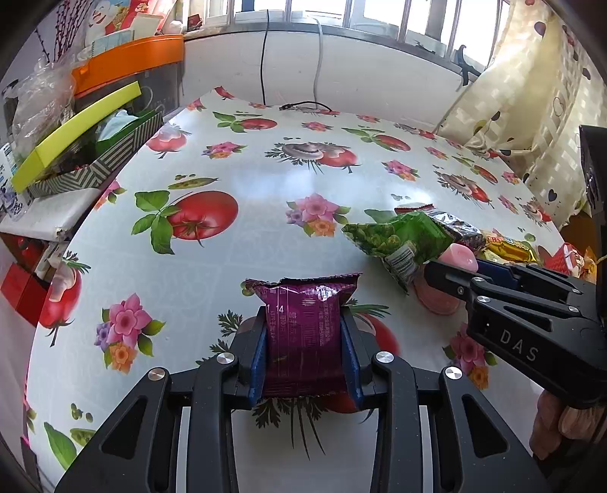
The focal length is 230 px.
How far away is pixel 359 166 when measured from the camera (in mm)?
274

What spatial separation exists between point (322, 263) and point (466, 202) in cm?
24.8

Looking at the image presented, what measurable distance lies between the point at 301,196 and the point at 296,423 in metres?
0.187

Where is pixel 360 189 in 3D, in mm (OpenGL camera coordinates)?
(63, 70, -238)

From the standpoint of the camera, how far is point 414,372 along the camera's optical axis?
0.070 meters

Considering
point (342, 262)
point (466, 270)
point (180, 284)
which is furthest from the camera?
point (342, 262)

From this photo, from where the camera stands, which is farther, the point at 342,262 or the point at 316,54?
the point at 316,54

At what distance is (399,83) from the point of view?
0.428 meters

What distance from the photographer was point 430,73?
387 mm

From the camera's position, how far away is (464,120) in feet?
1.395

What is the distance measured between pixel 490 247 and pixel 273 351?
9.10 inches

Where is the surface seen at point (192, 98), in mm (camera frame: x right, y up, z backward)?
(-293, 419, -468)

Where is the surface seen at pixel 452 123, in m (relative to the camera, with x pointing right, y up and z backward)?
(0.399, 0.348, -0.448)

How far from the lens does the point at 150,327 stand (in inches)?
4.82

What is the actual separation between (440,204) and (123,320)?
33.5 centimetres

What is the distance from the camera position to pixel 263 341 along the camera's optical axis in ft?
0.291

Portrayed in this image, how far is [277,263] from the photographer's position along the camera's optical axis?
16.6 centimetres

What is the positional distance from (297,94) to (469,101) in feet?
1.493

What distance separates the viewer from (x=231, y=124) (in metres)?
0.343

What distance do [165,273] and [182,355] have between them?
0.208ft

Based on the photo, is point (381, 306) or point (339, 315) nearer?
point (339, 315)

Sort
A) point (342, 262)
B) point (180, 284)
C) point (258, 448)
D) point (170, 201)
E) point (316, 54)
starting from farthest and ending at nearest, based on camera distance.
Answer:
point (316, 54), point (170, 201), point (342, 262), point (180, 284), point (258, 448)
